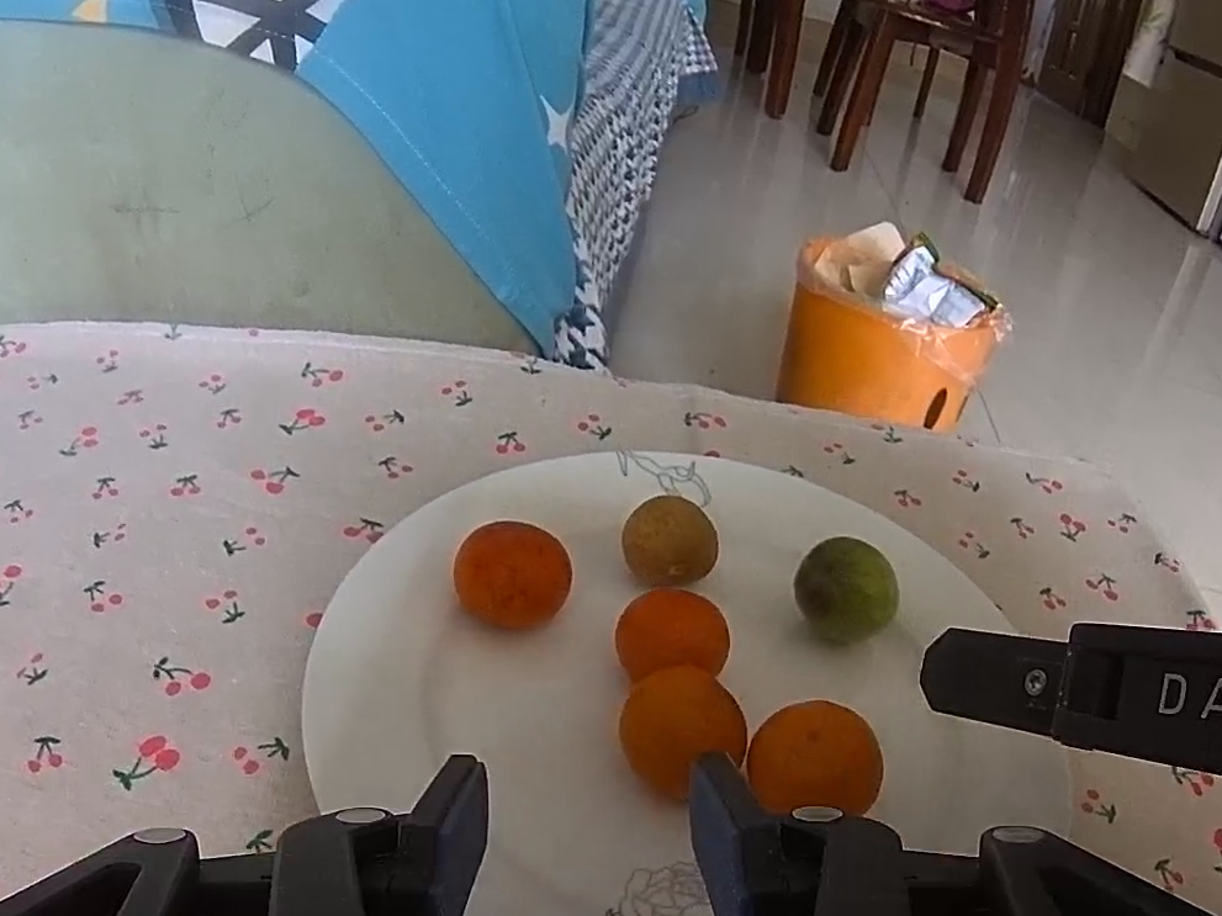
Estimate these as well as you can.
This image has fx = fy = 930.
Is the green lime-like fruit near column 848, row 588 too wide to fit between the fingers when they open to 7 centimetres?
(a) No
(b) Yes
(a) No
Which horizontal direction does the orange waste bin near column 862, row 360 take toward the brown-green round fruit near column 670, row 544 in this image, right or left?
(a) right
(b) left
(b) left
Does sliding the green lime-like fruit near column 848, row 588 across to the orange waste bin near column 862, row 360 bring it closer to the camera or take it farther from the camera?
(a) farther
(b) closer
(a) farther
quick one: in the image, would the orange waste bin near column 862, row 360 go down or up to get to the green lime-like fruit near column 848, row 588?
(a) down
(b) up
(a) down
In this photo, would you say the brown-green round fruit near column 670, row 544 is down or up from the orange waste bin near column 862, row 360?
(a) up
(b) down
(b) down
